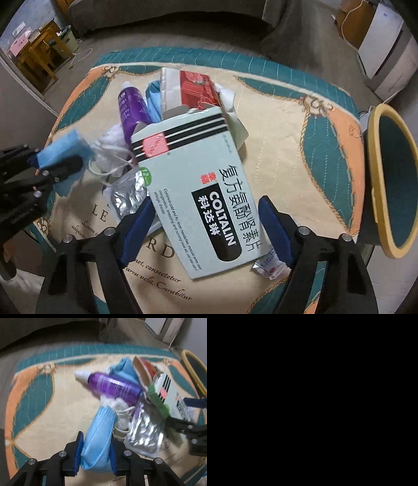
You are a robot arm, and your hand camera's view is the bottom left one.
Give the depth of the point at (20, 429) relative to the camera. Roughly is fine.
14 centimeters
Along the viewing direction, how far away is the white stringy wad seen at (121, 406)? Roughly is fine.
15 centimeters
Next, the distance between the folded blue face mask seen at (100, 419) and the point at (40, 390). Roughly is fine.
15 centimeters
